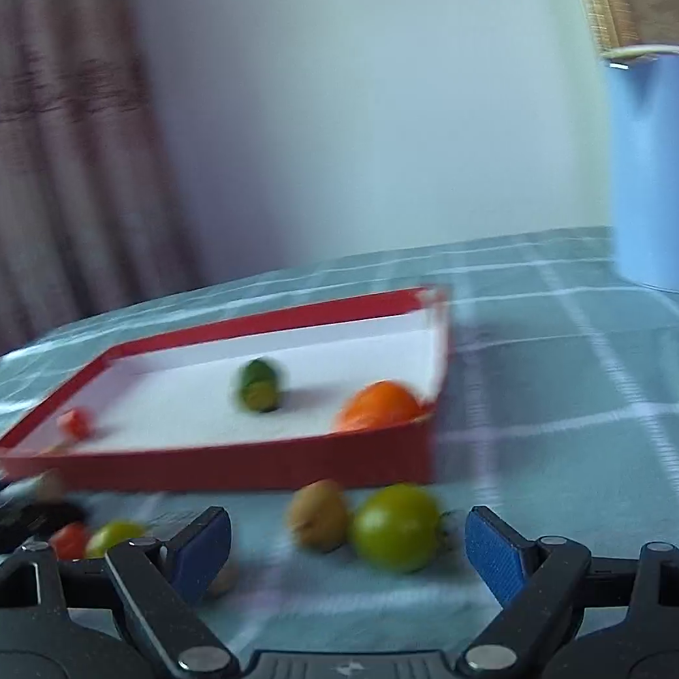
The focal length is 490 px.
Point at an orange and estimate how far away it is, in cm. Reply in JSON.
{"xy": [384, 403], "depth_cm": 22.5}
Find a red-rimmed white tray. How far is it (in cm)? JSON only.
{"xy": [170, 424], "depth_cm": 33.7}
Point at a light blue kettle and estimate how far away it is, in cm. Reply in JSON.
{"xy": [678, 203], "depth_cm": 33.2}
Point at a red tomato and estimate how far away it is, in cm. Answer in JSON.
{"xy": [68, 542], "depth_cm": 20.8}
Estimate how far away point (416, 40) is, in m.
0.894
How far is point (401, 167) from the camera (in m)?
1.079
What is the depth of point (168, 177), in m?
1.330
